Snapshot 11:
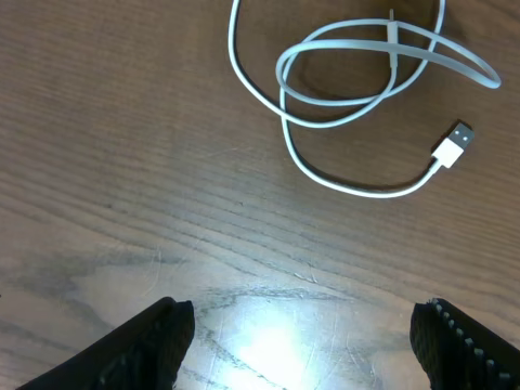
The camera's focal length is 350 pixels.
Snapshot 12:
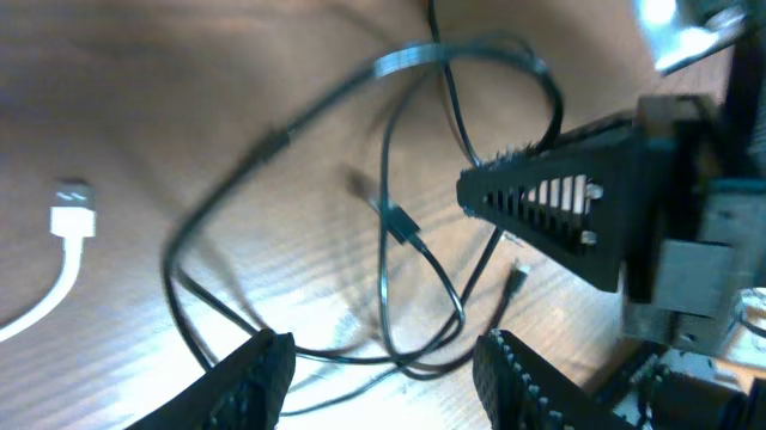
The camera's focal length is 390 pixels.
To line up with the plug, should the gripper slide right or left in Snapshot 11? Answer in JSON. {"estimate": "right"}
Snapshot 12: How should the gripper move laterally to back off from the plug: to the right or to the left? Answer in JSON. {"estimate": "right"}
